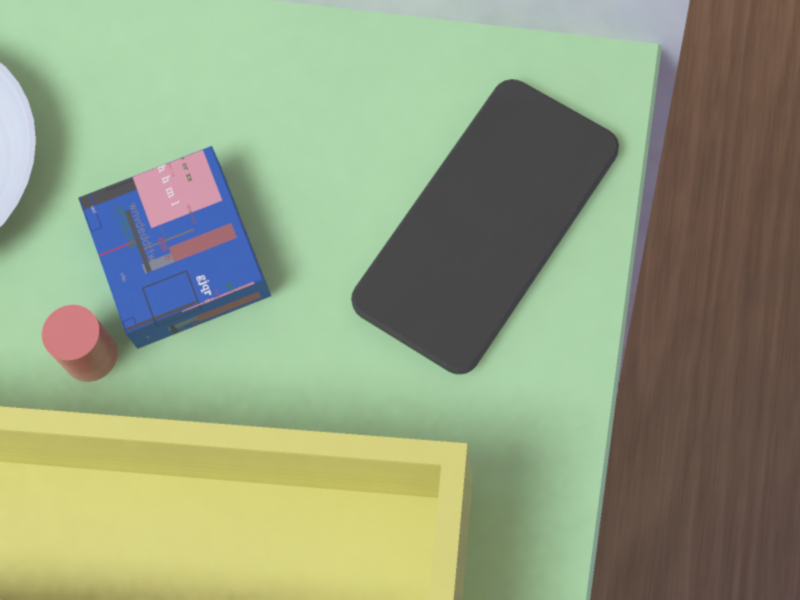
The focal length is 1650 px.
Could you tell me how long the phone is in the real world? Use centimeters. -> about 15.2 centimeters
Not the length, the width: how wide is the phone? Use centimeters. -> about 7.3 centimeters
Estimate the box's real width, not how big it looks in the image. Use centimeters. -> about 7.3 centimeters
